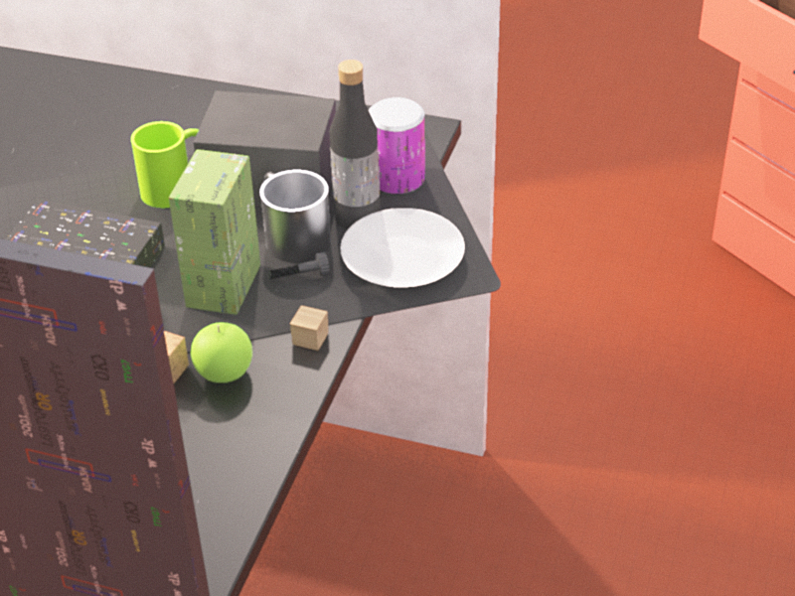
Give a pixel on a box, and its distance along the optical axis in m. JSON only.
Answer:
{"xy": [216, 230], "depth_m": 1.661}

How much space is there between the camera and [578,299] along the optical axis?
3.062 metres

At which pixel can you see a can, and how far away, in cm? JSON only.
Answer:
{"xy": [399, 145], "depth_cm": 186.1}

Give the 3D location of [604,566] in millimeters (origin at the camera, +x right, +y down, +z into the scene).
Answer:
(365, 474, 2529)

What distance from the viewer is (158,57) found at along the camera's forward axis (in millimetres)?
2341

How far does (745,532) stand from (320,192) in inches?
46.72

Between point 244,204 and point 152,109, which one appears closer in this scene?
point 244,204

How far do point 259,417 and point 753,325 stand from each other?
1.644 metres

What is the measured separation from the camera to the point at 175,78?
7.038 feet

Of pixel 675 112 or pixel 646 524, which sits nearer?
pixel 646 524

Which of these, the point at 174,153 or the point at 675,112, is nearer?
the point at 174,153

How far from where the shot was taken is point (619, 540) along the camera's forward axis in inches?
101.24

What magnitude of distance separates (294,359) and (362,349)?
956mm

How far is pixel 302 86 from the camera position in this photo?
2291mm

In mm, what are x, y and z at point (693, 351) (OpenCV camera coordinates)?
(605, 109, 2936)

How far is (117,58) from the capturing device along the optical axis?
2369 millimetres

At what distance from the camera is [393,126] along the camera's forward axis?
1.846 metres

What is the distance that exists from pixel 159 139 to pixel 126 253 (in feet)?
0.687

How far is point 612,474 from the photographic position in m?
2.690
